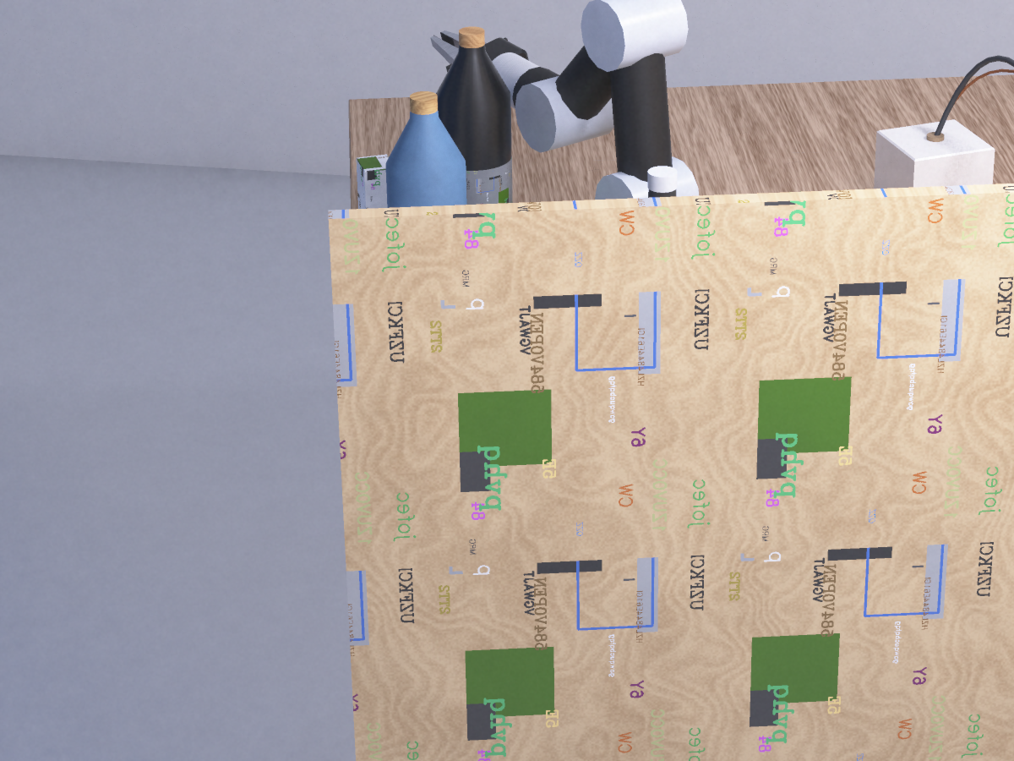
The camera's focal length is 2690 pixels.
Depth of pixel (x=254, y=441) from the viewer (feet)?

14.8

How far is pixel (x=415, y=103) located from pixel (x=254, y=441) (feet)?

5.5

What's the distance to pixel (x=582, y=542) from the camera position (feet)?

8.3

Tell me the distance between pixel (x=582, y=542) and pixel (x=647, y=31). Use feet.

2.5

Check whether the distance from the camera to pixel (x=678, y=537) exceeds 6 feet. Reply YES or NO.

YES

what's the gap in depth from pixel (x=647, y=31) to pixel (x=585, y=144)
Use feet.

1.9

Need depth of pixel (x=427, y=188) from the camera. Use feet.

9.6

